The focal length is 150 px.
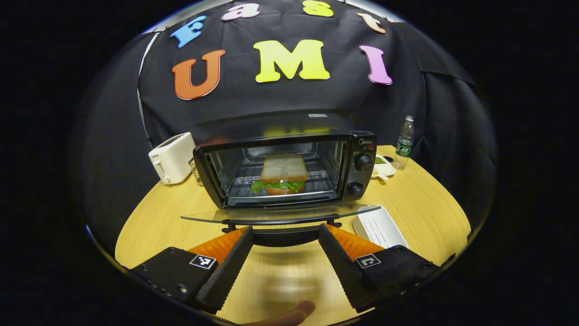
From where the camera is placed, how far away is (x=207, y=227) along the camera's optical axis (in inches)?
10.50

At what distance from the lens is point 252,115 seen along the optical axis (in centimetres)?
59.4

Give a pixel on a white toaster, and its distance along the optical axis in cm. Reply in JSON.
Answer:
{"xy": [172, 156], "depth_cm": 36.7}

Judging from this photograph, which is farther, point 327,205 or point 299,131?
point 327,205

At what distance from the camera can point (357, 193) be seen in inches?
10.36

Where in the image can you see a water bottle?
(404, 141)

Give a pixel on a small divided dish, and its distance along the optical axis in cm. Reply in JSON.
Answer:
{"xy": [383, 165], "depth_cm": 40.3}

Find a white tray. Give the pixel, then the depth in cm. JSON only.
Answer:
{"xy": [379, 226], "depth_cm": 23.3}

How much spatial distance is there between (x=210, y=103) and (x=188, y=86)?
0.567 ft

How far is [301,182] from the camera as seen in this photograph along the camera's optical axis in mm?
295

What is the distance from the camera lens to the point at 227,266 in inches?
2.68

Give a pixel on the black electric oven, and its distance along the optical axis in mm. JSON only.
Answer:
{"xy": [289, 172], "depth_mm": 297}

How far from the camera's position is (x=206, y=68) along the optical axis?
44.2 centimetres

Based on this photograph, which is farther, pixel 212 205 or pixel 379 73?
pixel 379 73

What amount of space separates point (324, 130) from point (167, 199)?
1.684 feet

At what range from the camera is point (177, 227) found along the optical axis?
0.25 m

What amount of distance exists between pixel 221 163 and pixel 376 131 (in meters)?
0.74

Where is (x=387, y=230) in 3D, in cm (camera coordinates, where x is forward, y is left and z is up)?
(20.7, -19.8, -14.5)

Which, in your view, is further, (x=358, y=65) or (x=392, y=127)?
(x=392, y=127)

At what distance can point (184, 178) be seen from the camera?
0.43m

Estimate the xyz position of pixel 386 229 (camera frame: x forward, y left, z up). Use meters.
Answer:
(0.213, -0.197, -0.144)

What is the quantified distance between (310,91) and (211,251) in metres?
0.67
